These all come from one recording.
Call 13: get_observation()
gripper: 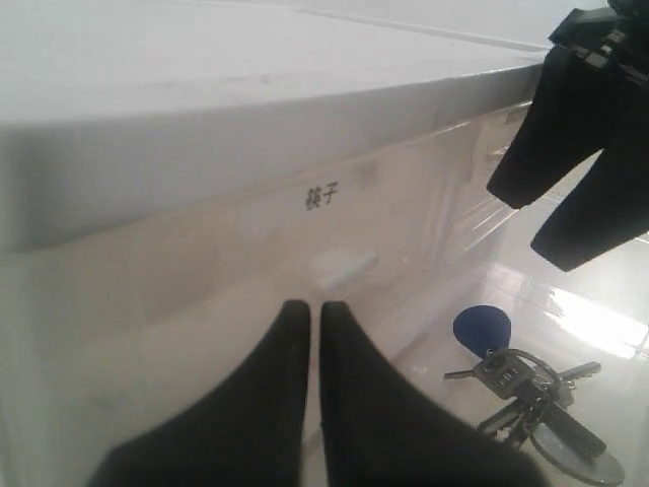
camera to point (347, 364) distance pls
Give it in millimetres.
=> 86 mm
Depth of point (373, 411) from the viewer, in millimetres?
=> 69 mm
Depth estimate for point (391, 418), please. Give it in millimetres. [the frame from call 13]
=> 67 mm
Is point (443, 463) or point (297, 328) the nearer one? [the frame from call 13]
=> point (443, 463)
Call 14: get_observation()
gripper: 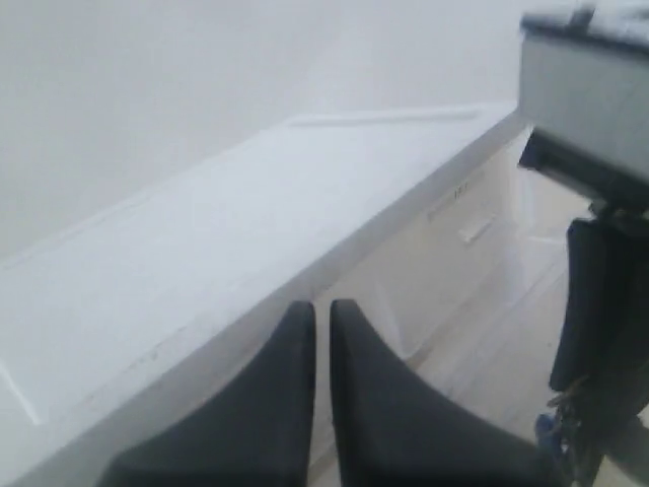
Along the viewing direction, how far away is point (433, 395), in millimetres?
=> 76 mm
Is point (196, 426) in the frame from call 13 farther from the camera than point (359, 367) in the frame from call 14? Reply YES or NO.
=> NO
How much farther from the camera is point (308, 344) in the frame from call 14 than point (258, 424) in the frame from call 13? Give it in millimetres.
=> 27 mm
